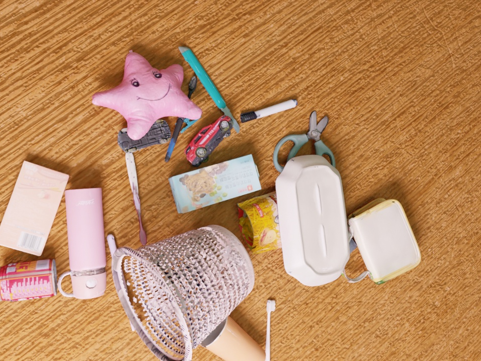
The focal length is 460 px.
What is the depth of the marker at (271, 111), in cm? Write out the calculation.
Edge pixels: (240, 118), (297, 102)
True size across the line of sight ≈ 12.5 cm
Size in the image = sqrt((297 - 240)^2 + (118 - 102)^2) = 59 px
Distance = focal length * true size / size in the image = 460 * 12.5 / 59 = 97.5 cm
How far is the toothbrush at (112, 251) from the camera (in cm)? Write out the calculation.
Edge pixels: (111, 233), (131, 329)
True size across the line of sight ≈ 18.8 cm
Size in the image = sqrt((131 - 111)^2 + (329 - 233)^2) = 98 px
Distance = focal length * true size / size in the image = 460 * 18.8 / 98 = 88.2 cm
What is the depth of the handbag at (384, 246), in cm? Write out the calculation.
Edge pixels: (370, 202), (398, 275)
True size across the line of sight ≈ 17.0 cm
Size in the image = sqrt((398 - 370)^2 + (275 - 202)^2) = 78 px
Distance = focal length * true size / size in the image = 460 * 17.0 / 78 = 100.3 cm
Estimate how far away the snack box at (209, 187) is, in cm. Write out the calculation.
Edge pixels: (173, 196), (257, 170)
True size across the line of sight ≈ 17.6 cm
Size in the image = sqrt((257 - 173)^2 + (196 - 170)^2) = 88 px
Distance = focal length * true size / size in the image = 460 * 17.6 / 88 = 92.0 cm
